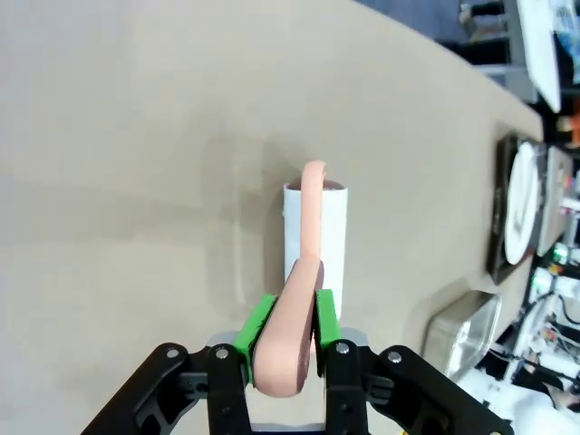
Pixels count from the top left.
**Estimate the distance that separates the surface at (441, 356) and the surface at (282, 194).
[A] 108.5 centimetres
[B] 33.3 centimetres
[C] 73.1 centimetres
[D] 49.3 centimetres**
B

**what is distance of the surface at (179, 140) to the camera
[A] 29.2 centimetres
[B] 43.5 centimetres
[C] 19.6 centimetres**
C

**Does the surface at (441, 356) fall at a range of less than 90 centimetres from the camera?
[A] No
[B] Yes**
B

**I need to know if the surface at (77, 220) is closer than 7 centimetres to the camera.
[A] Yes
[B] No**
B

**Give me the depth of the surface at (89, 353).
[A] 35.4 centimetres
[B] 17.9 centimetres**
B

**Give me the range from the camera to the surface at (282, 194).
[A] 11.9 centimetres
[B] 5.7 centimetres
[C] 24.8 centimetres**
C

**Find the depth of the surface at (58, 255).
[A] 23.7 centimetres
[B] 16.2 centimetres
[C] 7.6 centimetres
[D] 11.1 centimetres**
B

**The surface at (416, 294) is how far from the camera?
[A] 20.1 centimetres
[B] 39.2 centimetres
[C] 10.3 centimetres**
B

